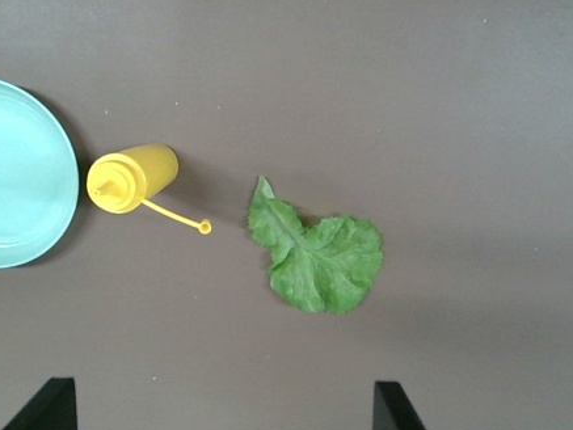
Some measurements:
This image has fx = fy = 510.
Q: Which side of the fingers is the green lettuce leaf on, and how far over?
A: 81 mm right
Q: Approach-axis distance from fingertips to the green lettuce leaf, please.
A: 374 mm
